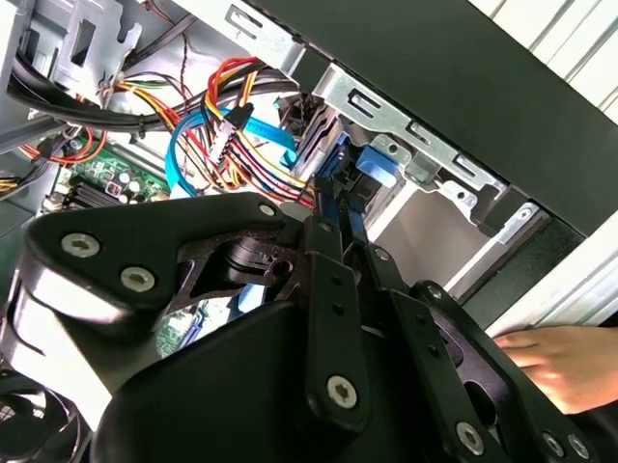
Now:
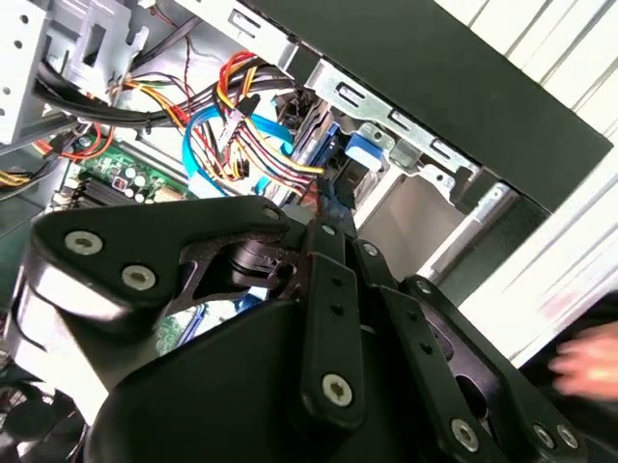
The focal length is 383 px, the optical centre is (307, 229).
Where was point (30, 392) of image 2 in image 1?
[20, 405]
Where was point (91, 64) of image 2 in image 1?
[80, 63]
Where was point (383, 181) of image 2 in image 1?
[397, 198]
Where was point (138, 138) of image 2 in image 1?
[133, 141]
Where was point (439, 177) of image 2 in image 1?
[460, 195]
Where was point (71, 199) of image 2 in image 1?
[62, 205]
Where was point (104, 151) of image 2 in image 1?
[97, 155]
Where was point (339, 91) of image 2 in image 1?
[351, 99]
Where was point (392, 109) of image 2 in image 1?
[411, 120]
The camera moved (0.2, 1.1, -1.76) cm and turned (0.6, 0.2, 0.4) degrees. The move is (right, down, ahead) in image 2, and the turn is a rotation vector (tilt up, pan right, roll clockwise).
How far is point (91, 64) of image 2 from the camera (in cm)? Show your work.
In image 1: (80, 63)
Lens distortion: small
Without the rotation = (80, 63) rotated by (-0.6, -0.2, -0.4) degrees = (78, 69)
Parallax in x = 78 - 91 = -13 px
Pixels from centre = 78 - 307 = -229 px
Depth = (focal length × move right - pixels from centre × move ahead) / parallax = (383 × 0.2 - (-229) × (-1.76)) / (-13) = (76.6 - 403.04) / (-13) = -326.44 / (-13) = 25.1 cm
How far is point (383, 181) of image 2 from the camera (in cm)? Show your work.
In image 1: (397, 198)
Lens distortion: small
Without the rotation = (397, 198) rotated by (-0.6, -0.2, -0.4) degrees = (395, 201)
Parallax in y = 201 - 181 = 20 px
Pixels from centre = 201 - 229 = -28 px
Depth = (focal length × move down - pixels from centre × move ahead) / parallax = (383 × 1.1 - (-28) × (-1.76)) / 20 = (421.3 - 49.28) / 20 = 372.02 / 20 = 18.6 cm
